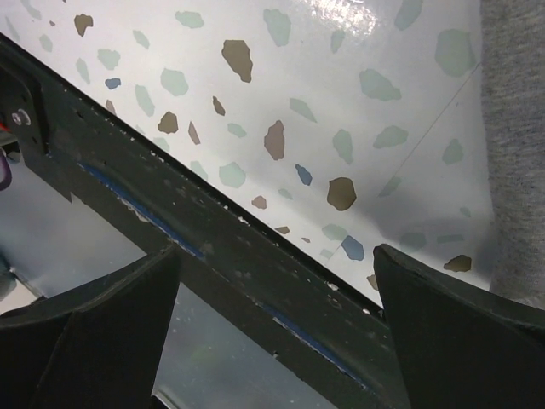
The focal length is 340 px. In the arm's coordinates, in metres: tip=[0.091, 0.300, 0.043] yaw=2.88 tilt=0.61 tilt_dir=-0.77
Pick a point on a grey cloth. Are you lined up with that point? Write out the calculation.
Grey cloth: at (513, 23)
Going straight down, the gripper lands at: (313, 211)
Offset right in the image ≈ 0.061 m
Offset up in the image ≈ 0.090 m
Image right, in the arm's axes = (cos(yaw), sin(yaw)) = (cos(2.88), sin(2.88)) = (-0.966, 0.259)
Image up, in the arm's axes = (-sin(yaw), cos(yaw)) = (-0.259, -0.966)
Move = offset right × image right + offset up × image up = 0.061 × (-0.966, 0.259) + 0.090 × (-0.259, -0.966) = (-0.082, -0.071) m
Goal = tip + move = (0.091, 0.300) + (-0.082, -0.071) = (0.009, 0.229) m
Distance to move = √((-0.082)² + (-0.071)²) = 0.108 m
Lined up (within 0.02 m)? 0.108 ≥ 0.02, so no
